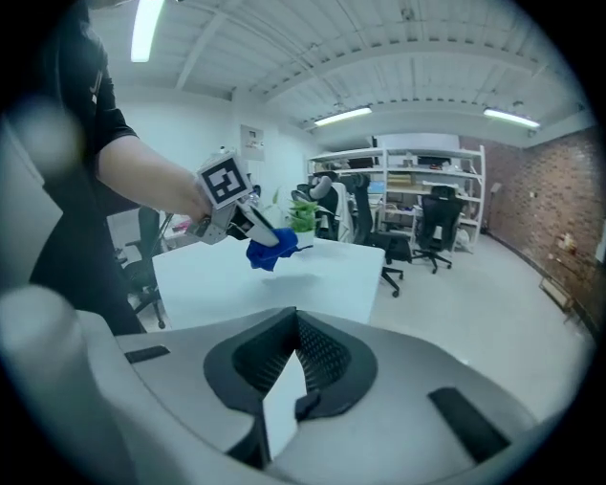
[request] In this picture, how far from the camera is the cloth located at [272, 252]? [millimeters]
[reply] 287 mm
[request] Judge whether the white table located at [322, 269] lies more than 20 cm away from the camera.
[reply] yes
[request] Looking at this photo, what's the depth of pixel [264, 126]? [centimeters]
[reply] 219.5 cm
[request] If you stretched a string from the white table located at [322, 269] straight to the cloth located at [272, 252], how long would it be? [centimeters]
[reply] 18.2 cm
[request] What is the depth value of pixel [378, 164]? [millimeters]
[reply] 4990 mm
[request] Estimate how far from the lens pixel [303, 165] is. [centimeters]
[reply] 342.7 cm
